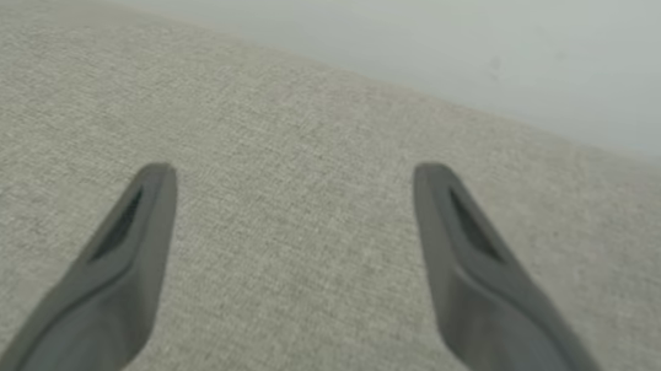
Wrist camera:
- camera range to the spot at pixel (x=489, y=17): 41 cm
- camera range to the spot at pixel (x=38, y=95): 24 cm
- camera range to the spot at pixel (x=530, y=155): 26 cm
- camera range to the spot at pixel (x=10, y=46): 28 cm
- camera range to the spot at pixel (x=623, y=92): 41 cm
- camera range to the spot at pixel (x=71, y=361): 7 cm
